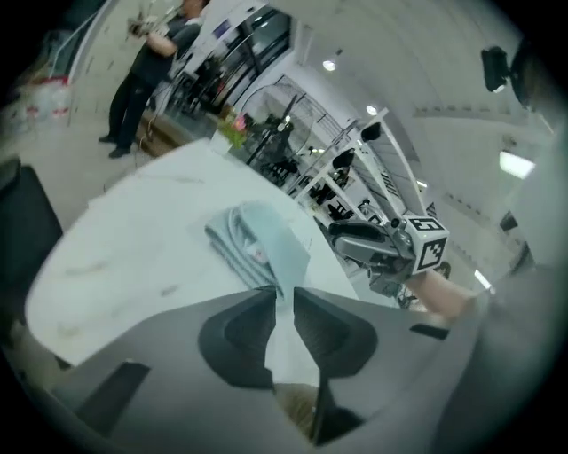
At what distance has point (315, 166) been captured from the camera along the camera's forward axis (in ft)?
5.664

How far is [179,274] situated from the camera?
0.432ft

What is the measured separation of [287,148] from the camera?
1333mm

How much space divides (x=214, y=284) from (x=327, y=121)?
7.615 metres

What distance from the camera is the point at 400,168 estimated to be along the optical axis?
1.314m

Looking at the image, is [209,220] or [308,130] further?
[308,130]

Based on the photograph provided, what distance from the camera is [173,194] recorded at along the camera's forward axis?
196 mm

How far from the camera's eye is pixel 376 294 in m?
1.258

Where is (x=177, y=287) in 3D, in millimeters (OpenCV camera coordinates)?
(-120, 73, 120)

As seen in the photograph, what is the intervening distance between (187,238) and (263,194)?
0.362 meters

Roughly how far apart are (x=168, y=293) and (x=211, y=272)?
0.208 feet

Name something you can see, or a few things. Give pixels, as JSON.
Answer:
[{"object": "towel", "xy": [252, 238]}]

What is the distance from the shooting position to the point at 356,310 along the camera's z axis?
6.3 cm

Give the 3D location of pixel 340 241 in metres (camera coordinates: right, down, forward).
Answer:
(0.085, 0.027, 0.190)

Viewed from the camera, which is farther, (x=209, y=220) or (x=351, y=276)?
(x=351, y=276)

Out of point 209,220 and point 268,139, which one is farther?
point 268,139

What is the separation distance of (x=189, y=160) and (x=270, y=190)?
36.1 centimetres

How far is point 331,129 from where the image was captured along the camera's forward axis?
219.88 inches
